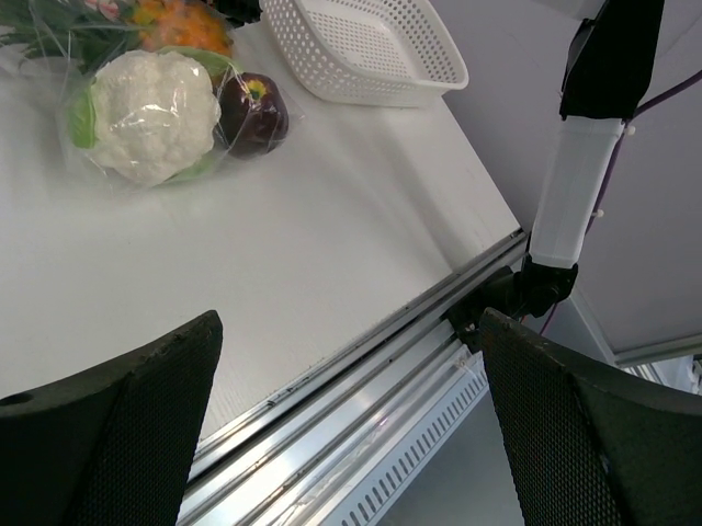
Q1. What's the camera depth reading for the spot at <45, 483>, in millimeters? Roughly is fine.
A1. 65 mm

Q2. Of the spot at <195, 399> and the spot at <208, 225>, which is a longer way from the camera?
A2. the spot at <208, 225>

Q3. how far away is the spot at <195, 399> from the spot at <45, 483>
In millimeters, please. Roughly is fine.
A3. 59 mm

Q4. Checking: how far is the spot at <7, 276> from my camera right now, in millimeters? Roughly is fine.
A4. 303 mm

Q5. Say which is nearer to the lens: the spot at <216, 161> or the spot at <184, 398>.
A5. the spot at <184, 398>

